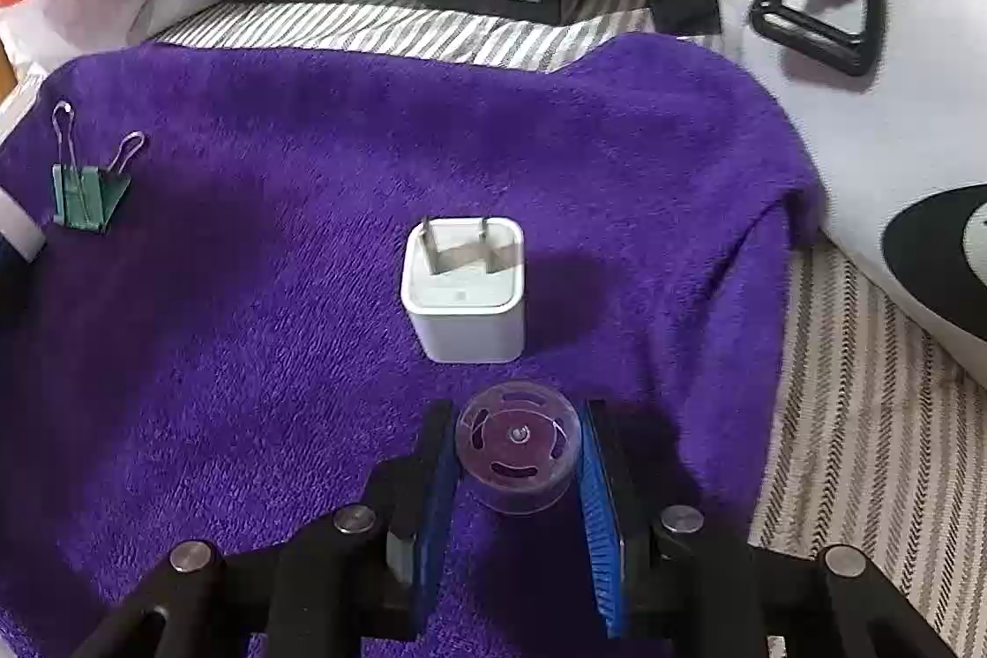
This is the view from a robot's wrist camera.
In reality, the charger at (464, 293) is 28 millimetres wide.
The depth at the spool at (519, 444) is 109 millimetres.
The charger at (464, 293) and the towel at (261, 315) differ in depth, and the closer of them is the charger.
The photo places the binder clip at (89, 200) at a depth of 170 millimetres.
